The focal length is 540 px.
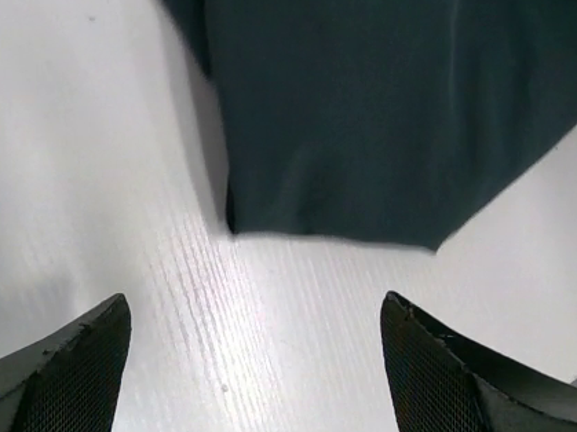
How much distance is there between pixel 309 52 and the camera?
0.250 m

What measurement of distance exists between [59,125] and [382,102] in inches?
5.96

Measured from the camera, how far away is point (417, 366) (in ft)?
0.374

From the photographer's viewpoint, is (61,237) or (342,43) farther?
(342,43)

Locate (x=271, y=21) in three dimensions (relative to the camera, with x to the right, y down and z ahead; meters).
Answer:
(-0.008, -0.087, 0.242)

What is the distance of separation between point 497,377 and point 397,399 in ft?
0.156

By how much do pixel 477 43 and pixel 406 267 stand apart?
0.136 meters

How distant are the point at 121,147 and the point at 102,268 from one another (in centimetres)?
5.0

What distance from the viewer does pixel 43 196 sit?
20.0 centimetres

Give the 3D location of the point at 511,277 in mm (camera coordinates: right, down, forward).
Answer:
(137, 37, 336)

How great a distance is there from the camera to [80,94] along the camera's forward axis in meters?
0.210

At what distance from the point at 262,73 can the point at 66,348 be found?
17.0 centimetres

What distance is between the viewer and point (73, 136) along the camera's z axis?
0.208m

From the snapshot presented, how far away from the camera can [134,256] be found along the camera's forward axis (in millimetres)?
216

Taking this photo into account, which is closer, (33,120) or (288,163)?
(33,120)

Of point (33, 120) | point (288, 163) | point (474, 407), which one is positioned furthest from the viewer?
point (288, 163)

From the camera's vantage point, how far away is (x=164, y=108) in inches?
8.99

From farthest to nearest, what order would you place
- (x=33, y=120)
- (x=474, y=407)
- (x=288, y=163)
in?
(x=288, y=163)
(x=33, y=120)
(x=474, y=407)

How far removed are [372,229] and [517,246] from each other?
121 millimetres

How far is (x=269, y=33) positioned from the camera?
0.242 m

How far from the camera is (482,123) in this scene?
311mm

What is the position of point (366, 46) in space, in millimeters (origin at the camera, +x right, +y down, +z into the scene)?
(38, -83, 265)

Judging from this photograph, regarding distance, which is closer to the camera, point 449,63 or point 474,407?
point 474,407
